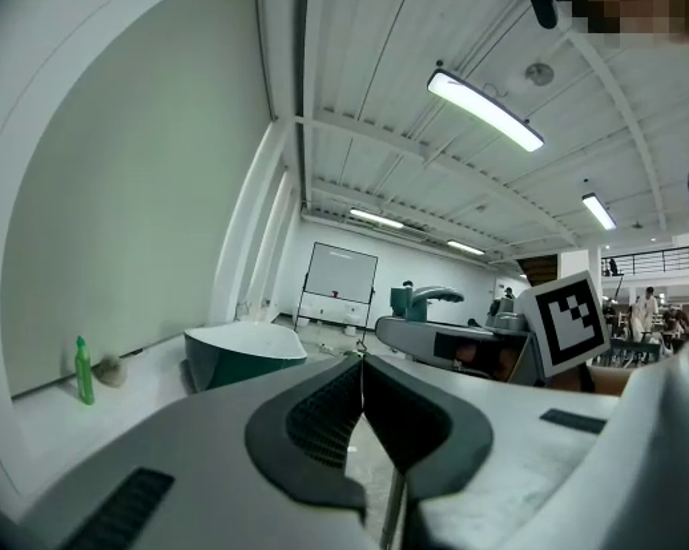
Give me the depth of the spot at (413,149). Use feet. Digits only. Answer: 6.9
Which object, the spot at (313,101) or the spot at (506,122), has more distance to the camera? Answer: spot at (313,101)
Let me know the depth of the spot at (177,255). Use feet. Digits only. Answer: 3.5
